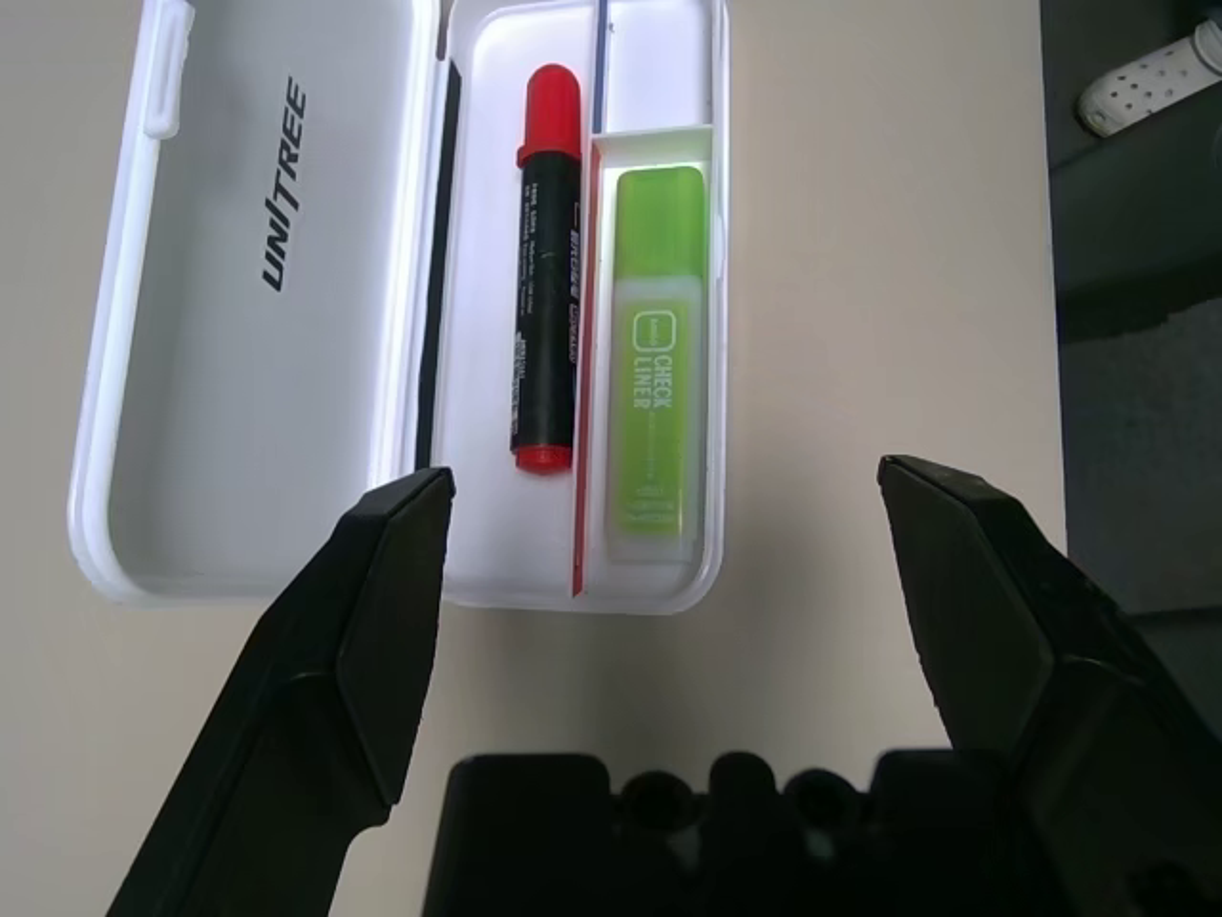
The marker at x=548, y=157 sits 22cm from the camera.
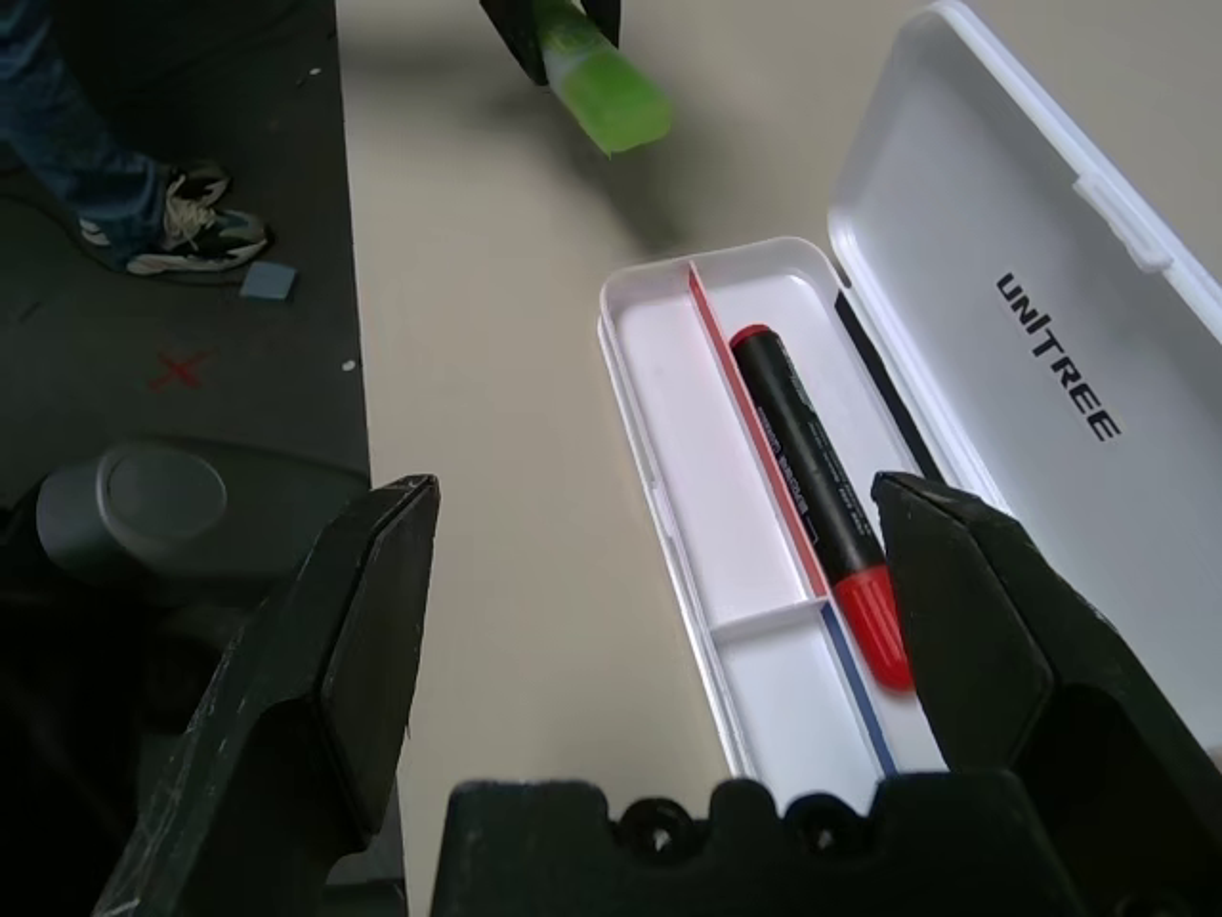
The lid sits 19cm from the camera.
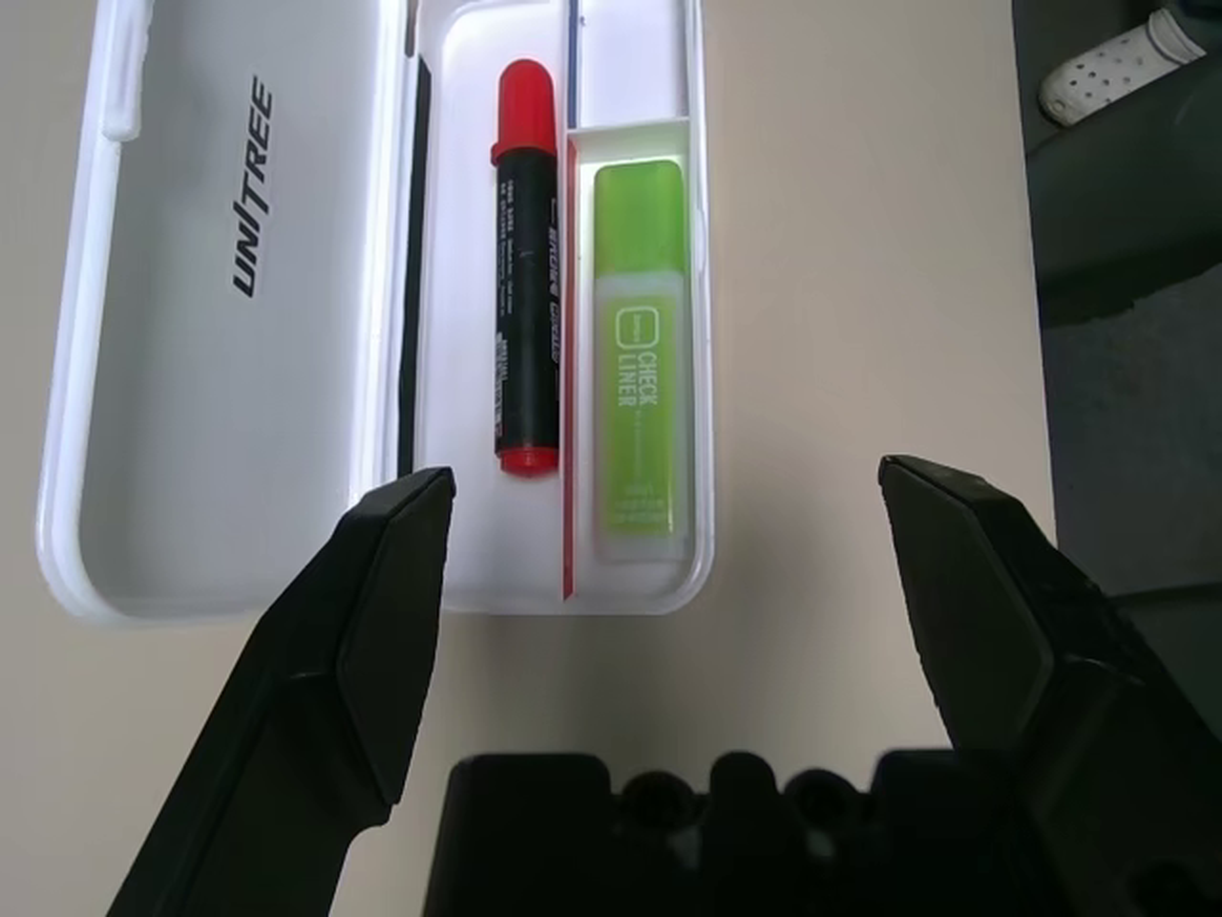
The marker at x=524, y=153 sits 21cm from the camera.
